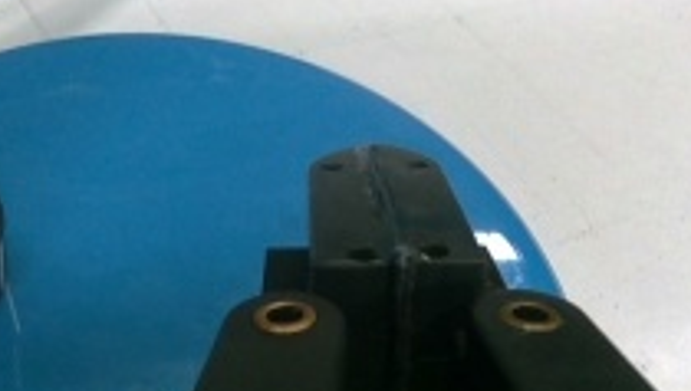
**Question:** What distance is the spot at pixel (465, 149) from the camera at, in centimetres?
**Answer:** 19.1 cm, roughly.

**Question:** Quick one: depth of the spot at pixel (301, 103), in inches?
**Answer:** Approximately 5.8 in.

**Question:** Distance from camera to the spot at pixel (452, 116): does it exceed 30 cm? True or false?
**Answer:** false

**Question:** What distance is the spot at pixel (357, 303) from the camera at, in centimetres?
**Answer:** Looks like 8.4 cm.

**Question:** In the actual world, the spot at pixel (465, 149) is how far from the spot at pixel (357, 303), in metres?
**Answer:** Estimated: 0.114 m.

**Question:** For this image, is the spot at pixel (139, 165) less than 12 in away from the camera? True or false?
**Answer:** true

